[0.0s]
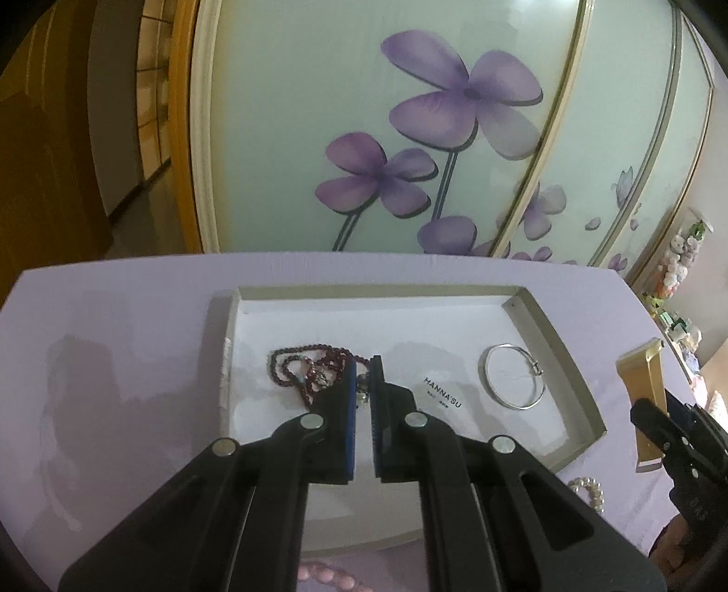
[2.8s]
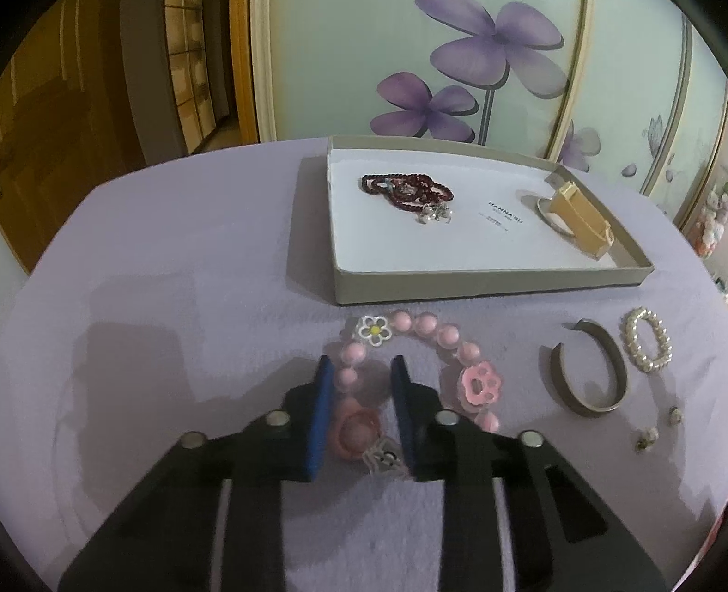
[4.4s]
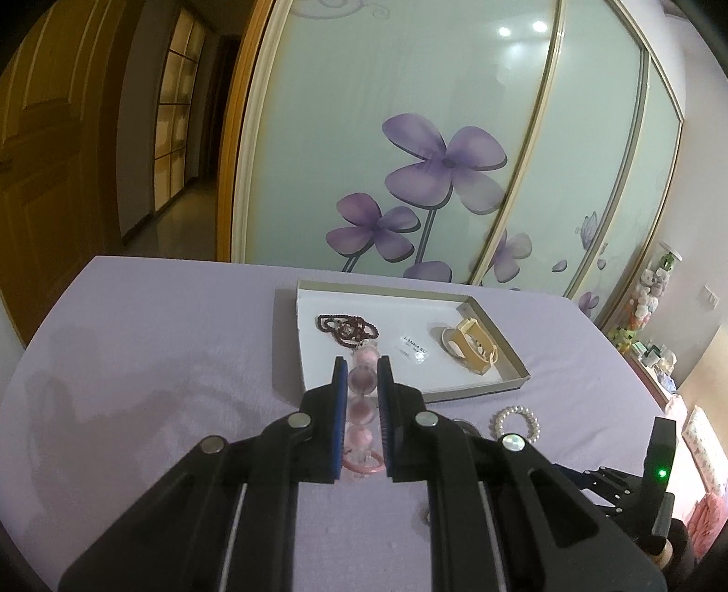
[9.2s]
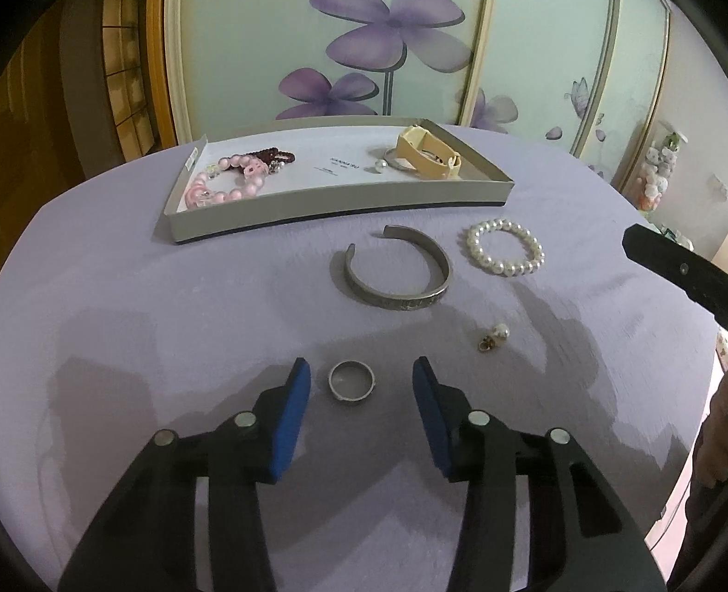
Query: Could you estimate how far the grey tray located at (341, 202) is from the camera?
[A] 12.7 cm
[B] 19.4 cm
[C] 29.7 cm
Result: [B]
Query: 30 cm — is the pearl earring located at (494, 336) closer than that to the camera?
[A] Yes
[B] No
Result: [A]
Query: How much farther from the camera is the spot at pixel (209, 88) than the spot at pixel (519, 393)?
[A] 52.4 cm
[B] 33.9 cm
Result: [B]
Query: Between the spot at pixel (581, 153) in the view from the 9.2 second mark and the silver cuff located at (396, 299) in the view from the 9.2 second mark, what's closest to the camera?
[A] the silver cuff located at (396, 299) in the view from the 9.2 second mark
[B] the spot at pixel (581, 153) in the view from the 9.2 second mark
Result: [A]
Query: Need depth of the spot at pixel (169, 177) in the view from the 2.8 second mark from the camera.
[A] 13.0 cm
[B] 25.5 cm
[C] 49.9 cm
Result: [B]
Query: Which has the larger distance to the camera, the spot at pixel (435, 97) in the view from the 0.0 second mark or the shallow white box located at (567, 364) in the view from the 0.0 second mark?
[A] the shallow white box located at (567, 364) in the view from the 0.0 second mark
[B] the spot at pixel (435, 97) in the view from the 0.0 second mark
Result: [B]
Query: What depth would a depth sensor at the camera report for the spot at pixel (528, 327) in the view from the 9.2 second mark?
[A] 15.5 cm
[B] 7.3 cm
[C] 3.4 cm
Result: [A]
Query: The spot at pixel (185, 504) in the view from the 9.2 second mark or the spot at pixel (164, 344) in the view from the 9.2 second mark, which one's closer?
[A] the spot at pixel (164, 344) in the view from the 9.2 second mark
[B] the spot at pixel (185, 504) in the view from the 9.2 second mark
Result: [B]
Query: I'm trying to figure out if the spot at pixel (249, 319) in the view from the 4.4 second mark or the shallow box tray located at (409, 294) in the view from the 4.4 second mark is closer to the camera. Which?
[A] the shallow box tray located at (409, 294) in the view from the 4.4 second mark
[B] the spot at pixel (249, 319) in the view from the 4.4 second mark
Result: [B]
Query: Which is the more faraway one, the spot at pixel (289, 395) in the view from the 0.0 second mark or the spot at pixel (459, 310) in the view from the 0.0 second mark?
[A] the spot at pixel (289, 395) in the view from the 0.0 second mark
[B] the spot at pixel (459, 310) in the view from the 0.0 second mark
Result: [B]
